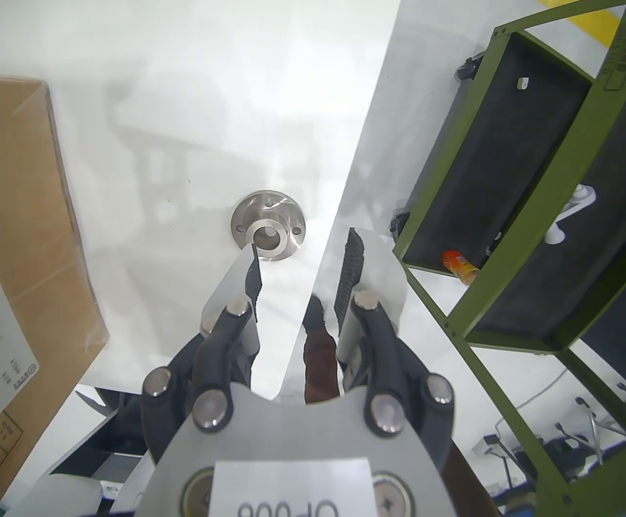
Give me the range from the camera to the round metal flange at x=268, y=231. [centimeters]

16.4 centimeters

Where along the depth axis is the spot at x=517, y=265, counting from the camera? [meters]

0.388 meters

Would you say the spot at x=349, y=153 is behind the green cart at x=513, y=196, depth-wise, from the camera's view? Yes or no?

no

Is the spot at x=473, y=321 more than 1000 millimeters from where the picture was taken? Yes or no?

no

